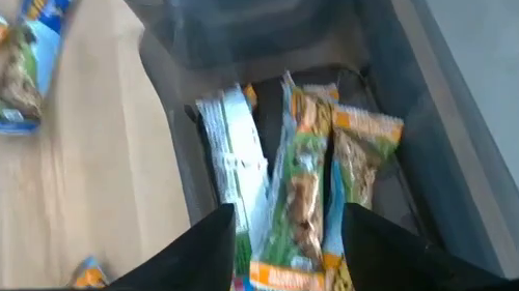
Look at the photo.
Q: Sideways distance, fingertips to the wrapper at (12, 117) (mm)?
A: 175 to the left
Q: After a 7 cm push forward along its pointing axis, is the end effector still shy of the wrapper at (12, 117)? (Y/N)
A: Y
